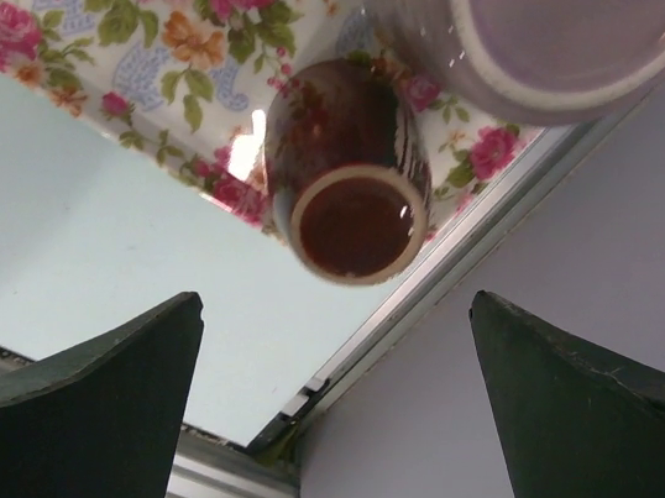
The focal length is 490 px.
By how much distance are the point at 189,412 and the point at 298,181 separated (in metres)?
0.22

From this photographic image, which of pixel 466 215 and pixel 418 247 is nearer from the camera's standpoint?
pixel 418 247

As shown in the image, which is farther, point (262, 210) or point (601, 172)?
point (601, 172)

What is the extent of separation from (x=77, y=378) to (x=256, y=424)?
0.25 metres

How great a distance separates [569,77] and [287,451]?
33.4cm

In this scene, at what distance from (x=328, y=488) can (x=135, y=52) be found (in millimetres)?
292

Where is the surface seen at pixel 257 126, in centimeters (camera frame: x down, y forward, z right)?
(-5.4, 21.5, -3.3)

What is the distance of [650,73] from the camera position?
0.13 meters

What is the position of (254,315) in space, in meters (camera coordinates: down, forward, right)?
(0.037, 0.270, -0.044)

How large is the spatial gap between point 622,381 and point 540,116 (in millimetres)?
83

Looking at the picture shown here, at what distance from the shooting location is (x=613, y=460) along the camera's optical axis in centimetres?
7.2

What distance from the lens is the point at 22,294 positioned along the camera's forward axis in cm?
25.5

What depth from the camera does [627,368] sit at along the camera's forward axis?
0.08m

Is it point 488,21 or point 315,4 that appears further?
point 315,4

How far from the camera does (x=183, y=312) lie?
0.13 meters

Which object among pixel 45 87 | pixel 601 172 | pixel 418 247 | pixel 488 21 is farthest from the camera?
pixel 601 172

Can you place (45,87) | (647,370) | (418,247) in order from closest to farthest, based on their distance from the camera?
(647,370), (418,247), (45,87)

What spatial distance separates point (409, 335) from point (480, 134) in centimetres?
15.6

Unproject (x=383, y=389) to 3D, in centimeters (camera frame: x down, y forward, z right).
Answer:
(9.6, 33.1, 3.5)

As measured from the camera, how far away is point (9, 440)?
2.48 inches

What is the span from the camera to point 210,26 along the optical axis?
0.19m

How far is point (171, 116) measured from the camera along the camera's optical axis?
210 millimetres

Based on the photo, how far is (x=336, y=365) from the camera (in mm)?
314
